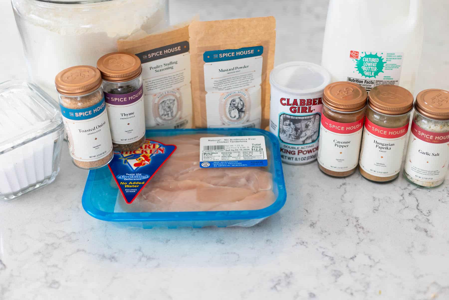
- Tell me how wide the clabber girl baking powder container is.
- 5.6 cm
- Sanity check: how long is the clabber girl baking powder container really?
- 11.3 cm
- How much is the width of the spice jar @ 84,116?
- 4.4 cm
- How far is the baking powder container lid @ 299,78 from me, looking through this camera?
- 76.7 cm
